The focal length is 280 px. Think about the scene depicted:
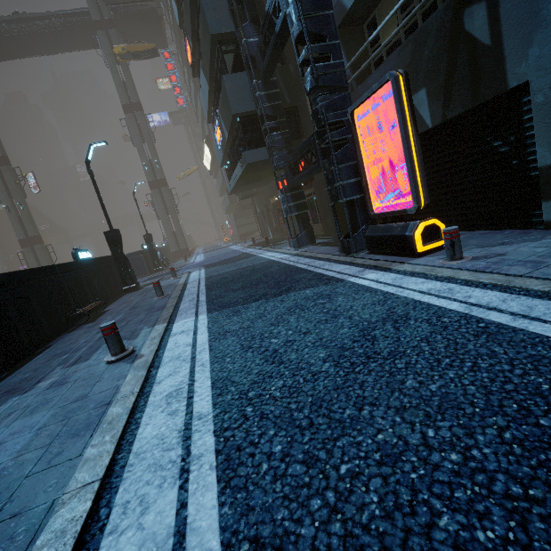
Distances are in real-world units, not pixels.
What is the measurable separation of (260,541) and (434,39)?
27.3 ft

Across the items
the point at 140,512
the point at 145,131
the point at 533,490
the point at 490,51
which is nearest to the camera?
the point at 533,490

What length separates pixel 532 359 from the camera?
214 cm

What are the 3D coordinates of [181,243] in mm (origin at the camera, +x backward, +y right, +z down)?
(-36668, -12176, -4177)

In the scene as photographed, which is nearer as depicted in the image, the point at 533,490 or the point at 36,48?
the point at 533,490

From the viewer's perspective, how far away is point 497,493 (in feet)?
4.44

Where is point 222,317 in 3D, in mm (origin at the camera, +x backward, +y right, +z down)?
(-5410, -1012, 788)

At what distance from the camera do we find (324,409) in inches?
87.1

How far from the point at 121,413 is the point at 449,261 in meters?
5.09

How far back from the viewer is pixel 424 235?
548cm

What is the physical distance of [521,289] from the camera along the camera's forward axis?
10.7 ft

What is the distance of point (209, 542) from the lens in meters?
1.49

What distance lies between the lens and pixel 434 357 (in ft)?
8.12

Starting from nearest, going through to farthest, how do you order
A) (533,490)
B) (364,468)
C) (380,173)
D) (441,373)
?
(533,490)
(364,468)
(441,373)
(380,173)

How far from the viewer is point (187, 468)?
6.60 feet

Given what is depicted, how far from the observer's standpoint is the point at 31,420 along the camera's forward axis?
11.1ft

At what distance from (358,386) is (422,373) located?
52 centimetres

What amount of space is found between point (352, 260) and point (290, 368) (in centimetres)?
470

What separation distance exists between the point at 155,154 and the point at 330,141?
112 feet

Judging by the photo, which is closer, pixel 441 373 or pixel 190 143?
pixel 441 373

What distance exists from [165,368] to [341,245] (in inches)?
223

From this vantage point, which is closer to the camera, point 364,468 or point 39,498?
point 364,468

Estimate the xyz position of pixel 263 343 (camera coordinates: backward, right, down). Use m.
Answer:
(-3.73, -0.15, 0.88)
